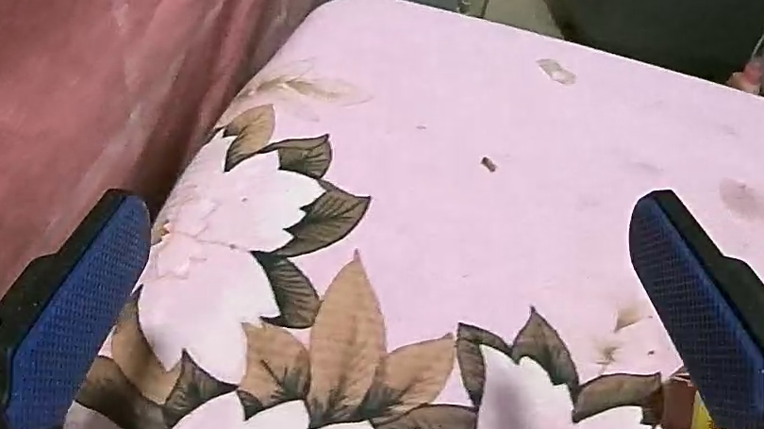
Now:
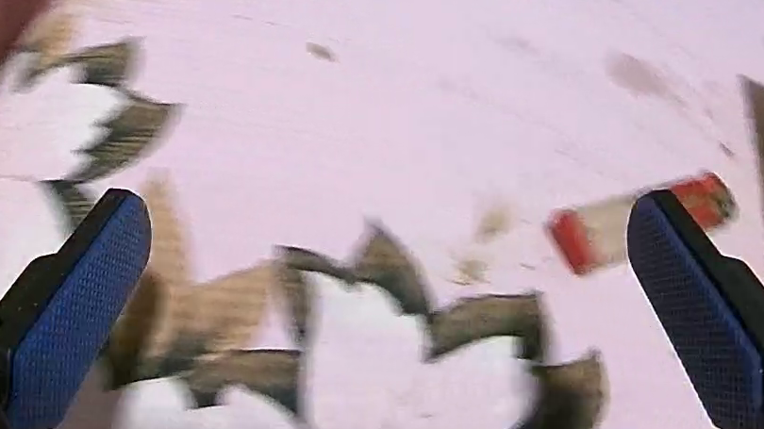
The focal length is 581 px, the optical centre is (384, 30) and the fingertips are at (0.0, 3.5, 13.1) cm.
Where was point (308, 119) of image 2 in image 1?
[478, 220]
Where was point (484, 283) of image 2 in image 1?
[618, 364]
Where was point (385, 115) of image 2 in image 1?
[540, 222]
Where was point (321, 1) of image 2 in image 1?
[483, 116]
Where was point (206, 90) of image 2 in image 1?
[389, 186]
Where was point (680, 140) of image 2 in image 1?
out of view
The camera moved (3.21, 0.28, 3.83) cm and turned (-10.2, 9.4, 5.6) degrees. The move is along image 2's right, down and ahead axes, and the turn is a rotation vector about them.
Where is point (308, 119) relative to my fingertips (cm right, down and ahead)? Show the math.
Match in image 1: (478, 220)
Lens distortion: too large to triangulate
Depth ≈ 19.9 cm
Right of the camera = (x - centre x) · depth / focal length = (308 - 384) · 19.9 / 581 = -2.6 cm
Down from the camera = (y - centre y) · depth / focal length = (119 - 30) · 19.9 / 581 = 3.0 cm
Offset = (right, down, depth) - fingertips = (-2.6, 3.0, 19.9) - (0.0, 3.5, 13.1) = (-2.6, -0.5, 6.8) cm
If I closed now, would that point be between the fingertips? no
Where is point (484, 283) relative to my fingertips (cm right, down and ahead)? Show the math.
Match in image 1: (618, 364)
Lens distortion: too large to triangulate
Depth ≈ 16.0 cm
Right of the camera ≈ 3.0 cm
Down from the camera ≈ 7.6 cm
Offset = (right, down, depth) - fingertips = (3.0, 7.6, 16.0) - (0.0, 3.5, 13.1) = (3.0, 4.1, 2.9) cm
If I closed now, would that point be between the fingertips? no
